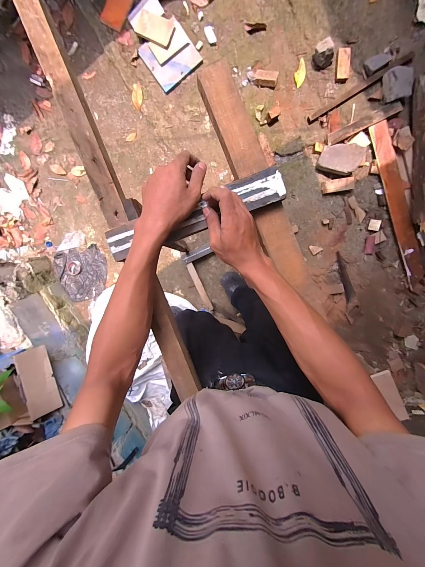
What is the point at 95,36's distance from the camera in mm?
1225

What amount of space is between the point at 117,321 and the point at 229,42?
5.097 feet

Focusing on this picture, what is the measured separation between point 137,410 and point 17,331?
0.845m

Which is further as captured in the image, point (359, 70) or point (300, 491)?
point (359, 70)

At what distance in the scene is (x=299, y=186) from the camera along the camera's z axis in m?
1.264

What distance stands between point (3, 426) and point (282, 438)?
1.414 m

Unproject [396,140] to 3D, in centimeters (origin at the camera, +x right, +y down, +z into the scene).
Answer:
(91.7, -71.1, 113.8)

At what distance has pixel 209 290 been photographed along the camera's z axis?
142.1 cm

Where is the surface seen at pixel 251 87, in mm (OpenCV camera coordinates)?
(203, -1020, 1194)

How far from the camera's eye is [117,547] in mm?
179

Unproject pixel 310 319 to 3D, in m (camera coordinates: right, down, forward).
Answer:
(0.146, 0.054, 0.341)

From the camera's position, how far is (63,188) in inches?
54.30

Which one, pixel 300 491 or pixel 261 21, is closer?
pixel 300 491

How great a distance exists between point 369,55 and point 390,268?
3.512 feet

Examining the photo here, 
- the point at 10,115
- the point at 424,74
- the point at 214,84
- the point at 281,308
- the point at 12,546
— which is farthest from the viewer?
the point at 10,115

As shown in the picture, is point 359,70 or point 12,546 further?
point 359,70

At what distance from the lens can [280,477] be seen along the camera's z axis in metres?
0.224

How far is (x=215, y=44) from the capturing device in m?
1.174

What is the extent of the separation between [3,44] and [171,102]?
3.264 ft

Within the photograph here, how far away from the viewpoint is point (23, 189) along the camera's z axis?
1397 mm

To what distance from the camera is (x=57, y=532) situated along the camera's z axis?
7.25 inches

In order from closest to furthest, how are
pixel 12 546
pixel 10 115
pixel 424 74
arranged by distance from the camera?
1. pixel 12 546
2. pixel 424 74
3. pixel 10 115

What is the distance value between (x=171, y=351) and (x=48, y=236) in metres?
1.431
